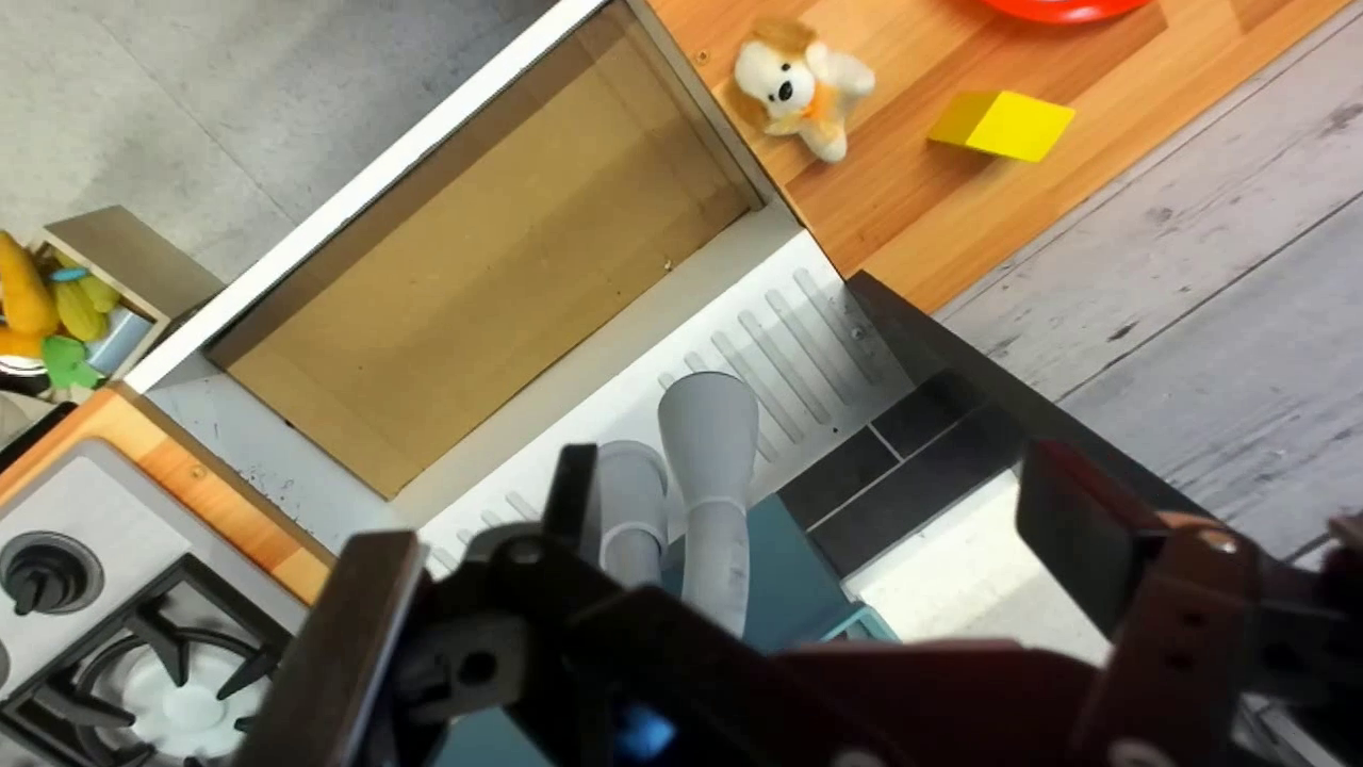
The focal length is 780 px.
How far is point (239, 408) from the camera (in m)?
0.471
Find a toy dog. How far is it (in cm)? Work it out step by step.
Location: (802, 83)
Opposite edges: (738, 56), (850, 109)
Apparent span = √((850 - 738)² + (109 - 56)²) = 124 px
Physical span ≈ 5.5 cm
Depth = focal length × physical span / apparent span = 780 × 5.5 / 124 = 34.6 cm
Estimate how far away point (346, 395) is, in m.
0.503
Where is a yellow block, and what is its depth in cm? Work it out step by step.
Location: (1005, 124)
Opposite edges: (946, 110), (1058, 136)
Apparent span = √((1058 - 946)² + (136 - 110)²) = 115 px
Physical span ≈ 5.1 cm
Depth = focal length × physical span / apparent span = 780 × 5.1 / 115 = 34.6 cm
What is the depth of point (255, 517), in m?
0.431
